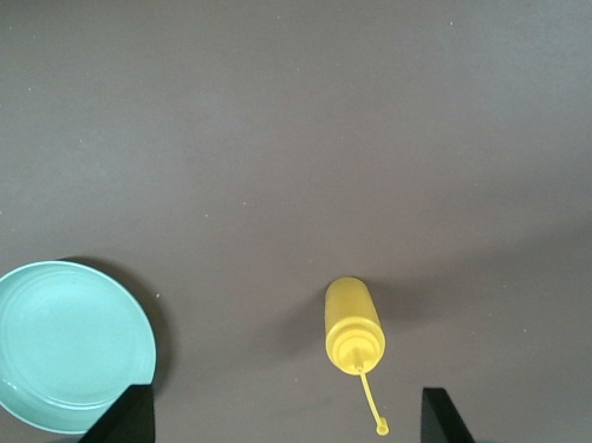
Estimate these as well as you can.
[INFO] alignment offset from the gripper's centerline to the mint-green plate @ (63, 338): left 27.5 centimetres and down 10.0 centimetres
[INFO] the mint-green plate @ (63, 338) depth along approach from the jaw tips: 33.7 centimetres
